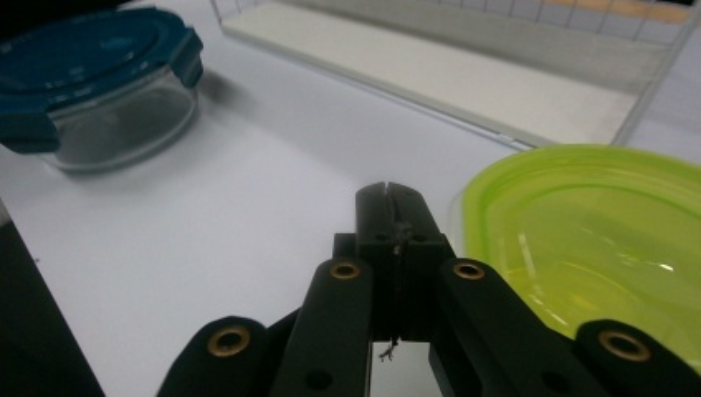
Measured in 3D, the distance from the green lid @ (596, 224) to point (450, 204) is three inches.
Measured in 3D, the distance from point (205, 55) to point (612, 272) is sixteen inches.
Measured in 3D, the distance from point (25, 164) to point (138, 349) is eight inches.
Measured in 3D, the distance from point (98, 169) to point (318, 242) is seven inches.
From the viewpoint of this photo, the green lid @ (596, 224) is seven inches away.
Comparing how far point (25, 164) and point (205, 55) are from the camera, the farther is point (205, 55).
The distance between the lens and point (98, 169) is ten inches.
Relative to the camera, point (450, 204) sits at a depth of eight inches.
